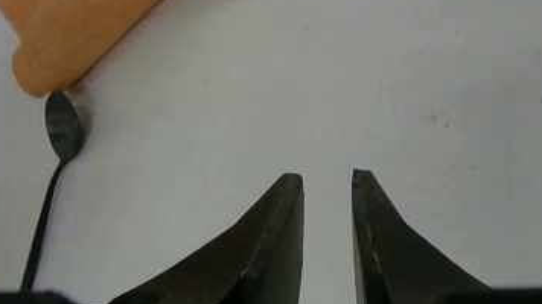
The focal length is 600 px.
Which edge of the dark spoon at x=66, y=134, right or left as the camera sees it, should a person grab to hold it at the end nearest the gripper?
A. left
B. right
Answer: B. right
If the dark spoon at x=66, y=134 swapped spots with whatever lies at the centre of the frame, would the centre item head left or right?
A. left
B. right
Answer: A. left
